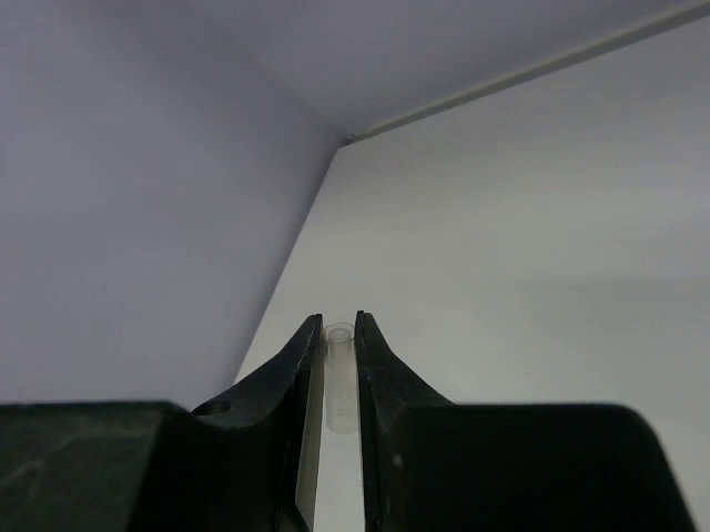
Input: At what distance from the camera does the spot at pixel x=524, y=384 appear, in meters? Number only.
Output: 0.359
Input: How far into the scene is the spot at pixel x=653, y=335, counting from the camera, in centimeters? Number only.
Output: 30.7
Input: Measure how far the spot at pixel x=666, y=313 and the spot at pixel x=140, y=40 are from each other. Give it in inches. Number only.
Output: 29.3
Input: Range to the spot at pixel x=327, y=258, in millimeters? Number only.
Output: 684
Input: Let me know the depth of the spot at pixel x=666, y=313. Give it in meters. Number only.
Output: 0.308
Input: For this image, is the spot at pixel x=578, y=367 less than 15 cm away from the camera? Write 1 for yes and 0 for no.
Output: 0
